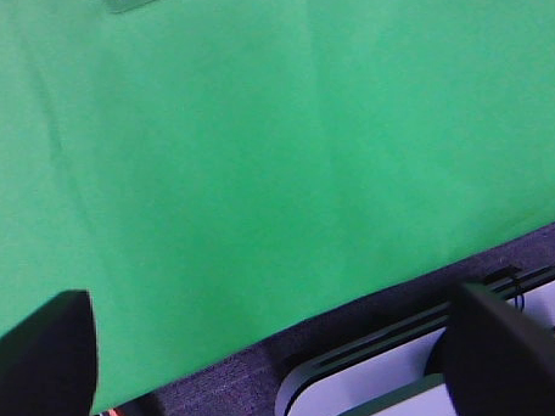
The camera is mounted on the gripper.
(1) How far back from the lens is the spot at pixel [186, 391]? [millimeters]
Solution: Maybe 927 mm.
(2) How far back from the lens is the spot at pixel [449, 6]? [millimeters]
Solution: Maybe 378 mm.
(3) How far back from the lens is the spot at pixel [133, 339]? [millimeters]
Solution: Maybe 349 mm.
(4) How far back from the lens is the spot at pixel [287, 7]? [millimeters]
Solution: Maybe 369 mm.
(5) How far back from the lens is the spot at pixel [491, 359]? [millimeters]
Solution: Maybe 102 mm.
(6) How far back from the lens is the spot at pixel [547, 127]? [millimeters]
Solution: Maybe 380 mm.
